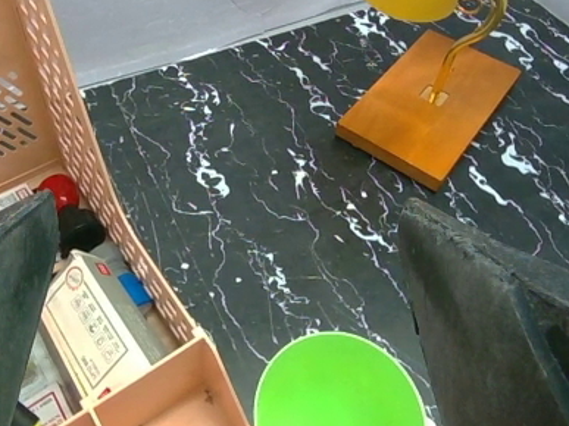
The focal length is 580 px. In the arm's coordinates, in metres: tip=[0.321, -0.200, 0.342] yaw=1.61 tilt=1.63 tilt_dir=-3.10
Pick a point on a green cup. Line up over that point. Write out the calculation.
Green cup: at (338, 407)
Going straight down, the gripper lands: below the picture
Gap right in the picture ≈ 0.071 m
Gap up in the picture ≈ 0.025 m
Picture right, in the arm's axes = (cos(yaw), sin(yaw)) = (cos(1.61), sin(1.61)) = (-0.039, 0.999)
Picture up, in the arm's axes = (-sin(yaw), cos(yaw)) = (-0.999, -0.039)
Move = gap right × picture right + gap up × picture up = 0.071 × (-0.039, 0.999) + 0.025 × (-0.999, -0.039) = (-0.028, 0.070) m
Target = tip + move = (0.321, -0.200) + (-0.028, 0.070) = (0.293, -0.130) m
Length of the move = √((-0.028)² + 0.070²) = 0.075 m
Lined up already (within 0.02 m)? 0.075 ≥ 0.02, so no
